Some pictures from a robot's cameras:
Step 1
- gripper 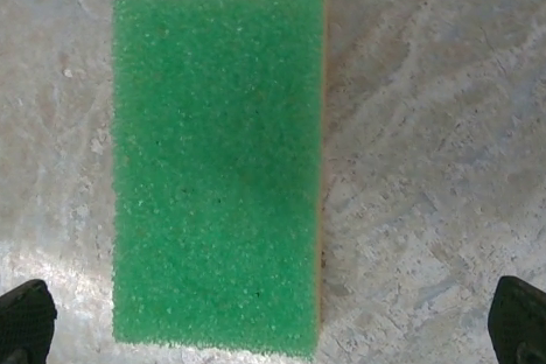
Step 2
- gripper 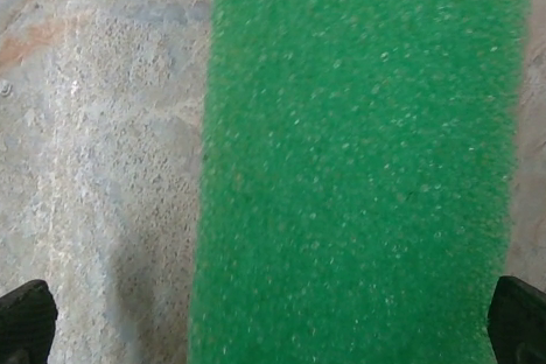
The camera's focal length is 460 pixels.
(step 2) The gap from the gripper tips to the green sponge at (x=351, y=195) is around 4 centimeters.
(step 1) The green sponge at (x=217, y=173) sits 6 centimeters from the gripper's fingertips.
